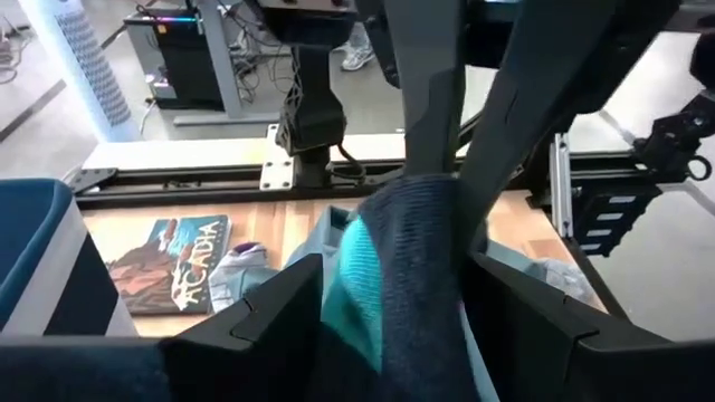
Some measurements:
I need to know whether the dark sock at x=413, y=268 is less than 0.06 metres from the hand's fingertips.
yes
